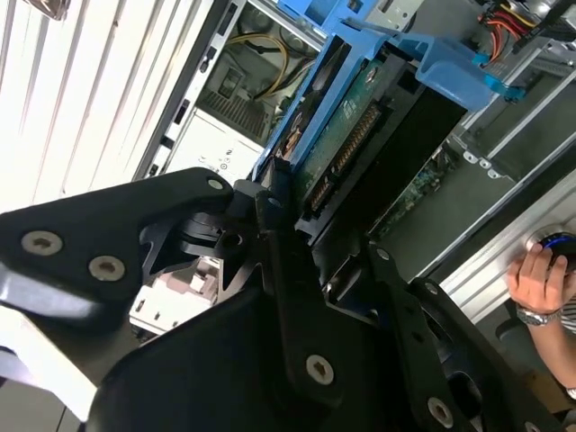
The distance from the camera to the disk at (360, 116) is one hundred eighteen millimetres.
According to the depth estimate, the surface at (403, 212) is five hundred fifty-three millimetres from the camera.
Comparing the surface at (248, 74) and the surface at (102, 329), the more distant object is the surface at (248, 74).
